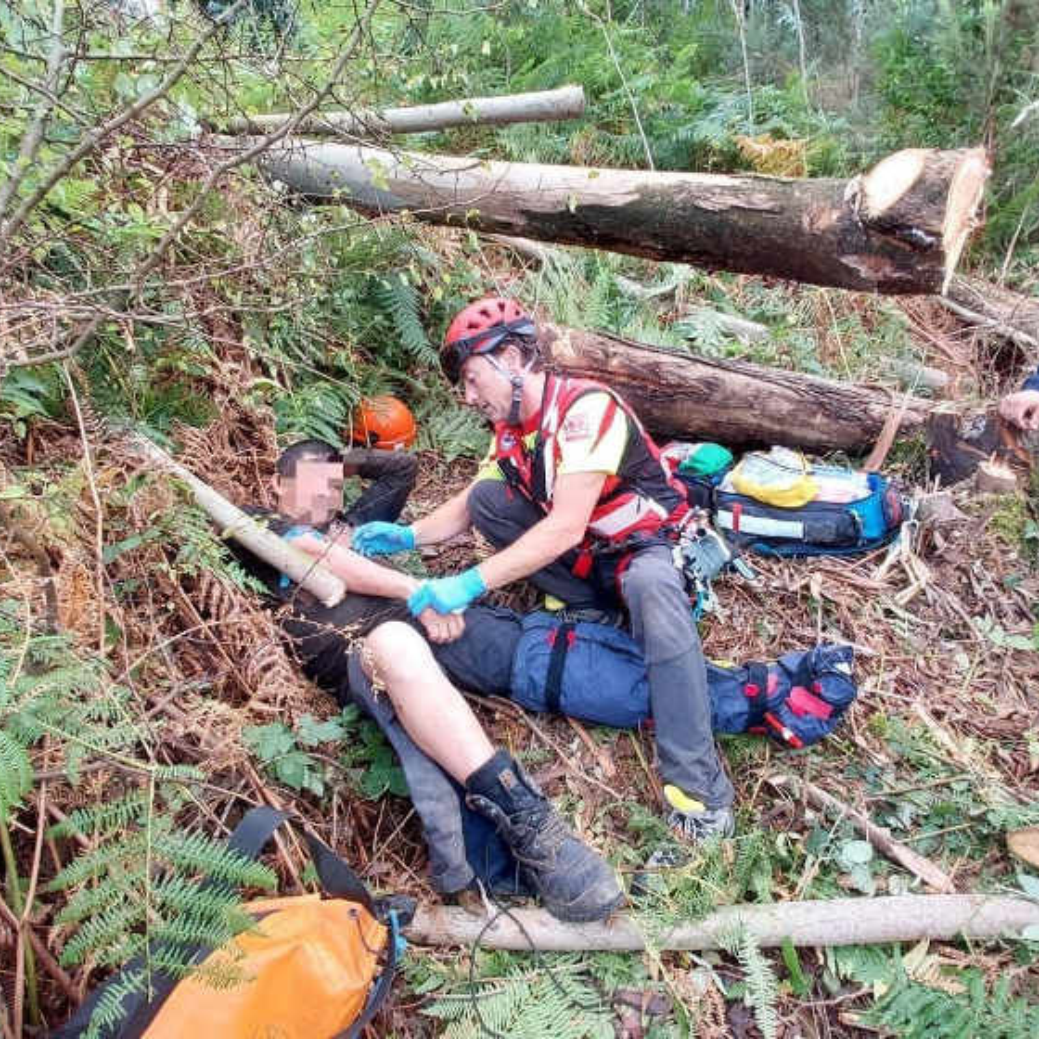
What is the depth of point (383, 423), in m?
3.982
